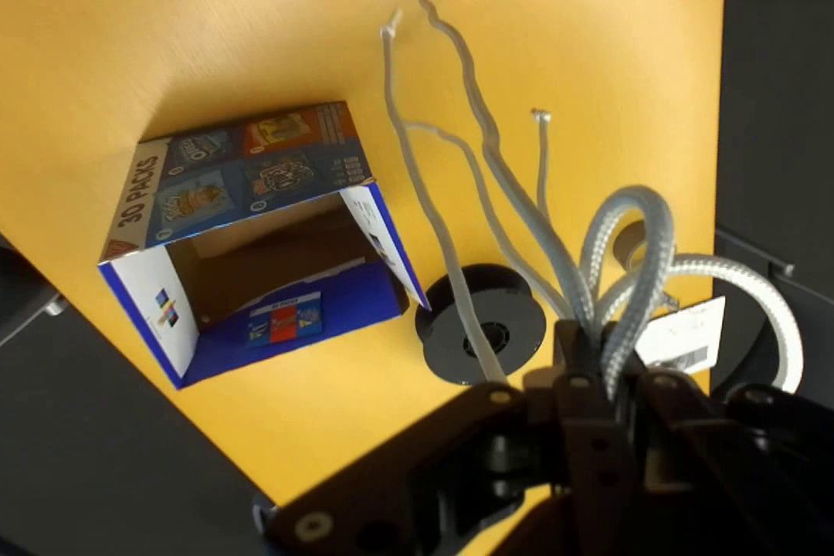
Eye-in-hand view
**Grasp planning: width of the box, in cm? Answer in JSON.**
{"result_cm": 24.7}

